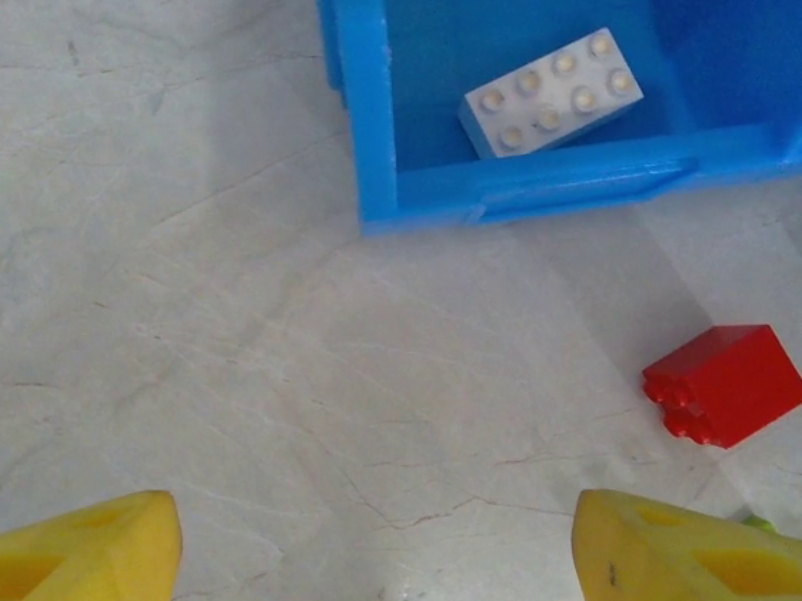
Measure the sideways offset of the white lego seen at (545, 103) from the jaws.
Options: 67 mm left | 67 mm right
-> 67 mm right
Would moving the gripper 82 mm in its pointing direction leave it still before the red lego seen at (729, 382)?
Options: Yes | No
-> Yes
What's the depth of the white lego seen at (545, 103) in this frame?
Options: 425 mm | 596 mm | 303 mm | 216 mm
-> 216 mm
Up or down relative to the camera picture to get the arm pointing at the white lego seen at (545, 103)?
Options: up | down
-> up
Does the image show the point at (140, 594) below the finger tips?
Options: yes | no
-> yes
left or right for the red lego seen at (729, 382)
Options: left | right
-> right
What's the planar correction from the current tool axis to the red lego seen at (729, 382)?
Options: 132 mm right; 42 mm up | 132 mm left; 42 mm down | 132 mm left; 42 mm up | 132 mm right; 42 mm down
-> 132 mm right; 42 mm down
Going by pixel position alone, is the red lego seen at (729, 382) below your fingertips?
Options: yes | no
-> no
